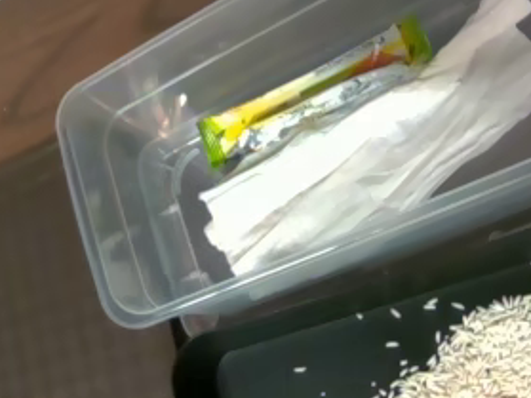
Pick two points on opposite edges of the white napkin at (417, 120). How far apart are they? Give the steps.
Physical size ≈ 19.2 cm
Opposite edges: (229, 257), (528, 41)
Size in the image = √((528 − 229)² + (257 − 41)²) = 369 px
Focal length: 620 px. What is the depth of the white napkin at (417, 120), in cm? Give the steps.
Depth = focal length × physical size ÷ size in the image = 620 × 19.2 ÷ 369 = 32.3 cm
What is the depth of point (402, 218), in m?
0.27
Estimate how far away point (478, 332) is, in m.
0.31
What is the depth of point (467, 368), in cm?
31.2
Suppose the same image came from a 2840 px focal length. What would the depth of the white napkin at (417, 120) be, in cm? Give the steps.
Depth = focal length × physical size ÷ size in the image = 2840 × 19.2 ÷ 369 = 147.8 cm
